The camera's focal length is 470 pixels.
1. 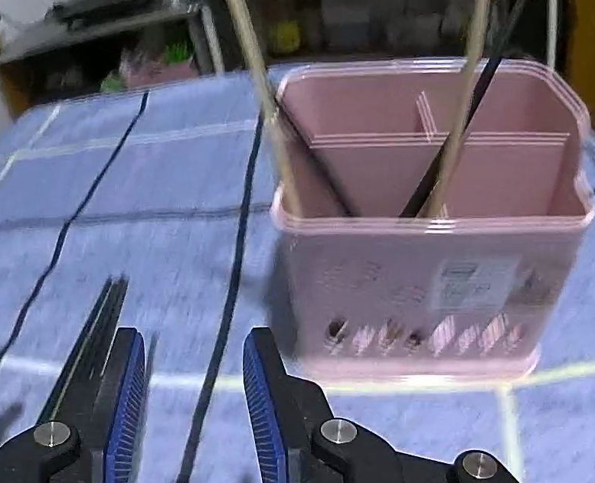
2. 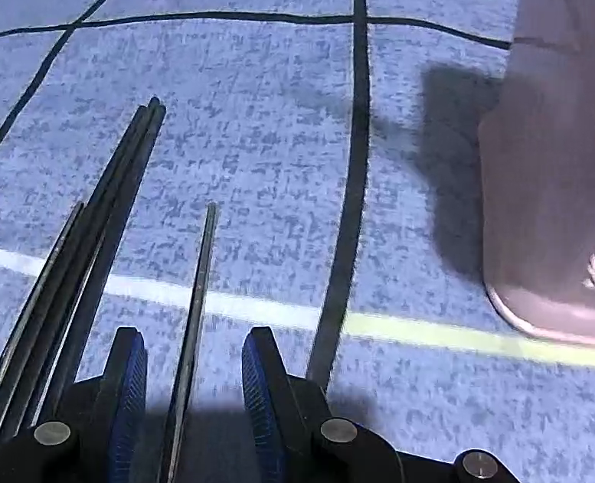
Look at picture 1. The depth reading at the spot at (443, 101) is 242 mm.
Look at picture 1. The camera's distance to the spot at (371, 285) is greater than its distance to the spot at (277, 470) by 136 mm.
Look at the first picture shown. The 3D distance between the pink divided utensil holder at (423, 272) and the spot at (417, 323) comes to 37 mm.
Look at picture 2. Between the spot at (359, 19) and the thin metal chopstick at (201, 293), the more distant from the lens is the spot at (359, 19).
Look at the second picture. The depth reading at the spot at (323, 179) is 161 mm.
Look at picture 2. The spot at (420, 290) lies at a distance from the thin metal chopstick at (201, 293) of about 65 mm.
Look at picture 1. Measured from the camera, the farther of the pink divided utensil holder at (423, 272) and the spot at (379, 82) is the spot at (379, 82).
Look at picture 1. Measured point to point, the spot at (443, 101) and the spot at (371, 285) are 110 mm apart.
